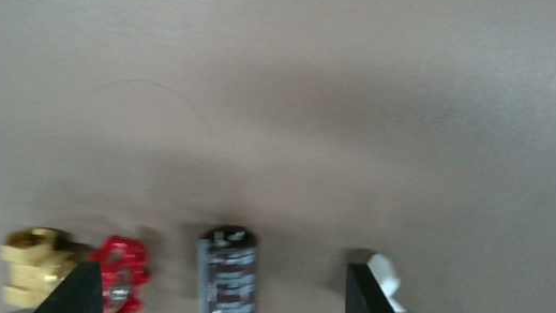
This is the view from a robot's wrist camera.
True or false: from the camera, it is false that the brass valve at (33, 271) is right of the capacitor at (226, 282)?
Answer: true
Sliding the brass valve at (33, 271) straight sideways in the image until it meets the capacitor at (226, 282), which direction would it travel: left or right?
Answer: right
